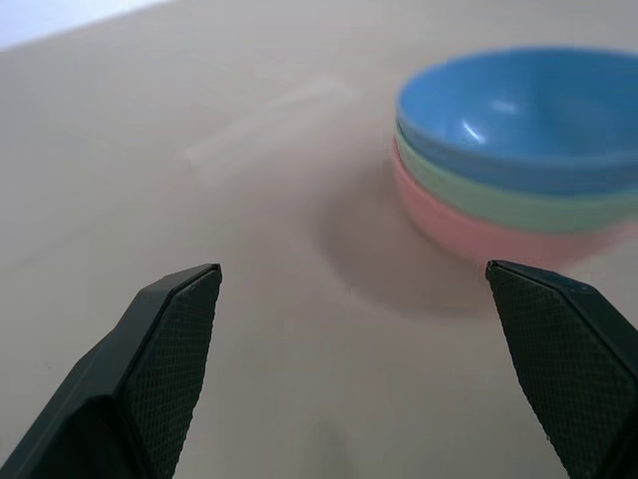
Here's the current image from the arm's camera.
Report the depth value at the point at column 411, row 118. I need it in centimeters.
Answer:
21.7
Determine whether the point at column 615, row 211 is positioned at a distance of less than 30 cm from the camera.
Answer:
Yep
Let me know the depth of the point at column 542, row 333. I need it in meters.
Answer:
0.077
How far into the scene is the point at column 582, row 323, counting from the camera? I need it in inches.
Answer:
2.6
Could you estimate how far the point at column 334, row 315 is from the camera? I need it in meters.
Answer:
0.211
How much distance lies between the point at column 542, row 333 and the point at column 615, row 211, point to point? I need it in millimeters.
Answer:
122
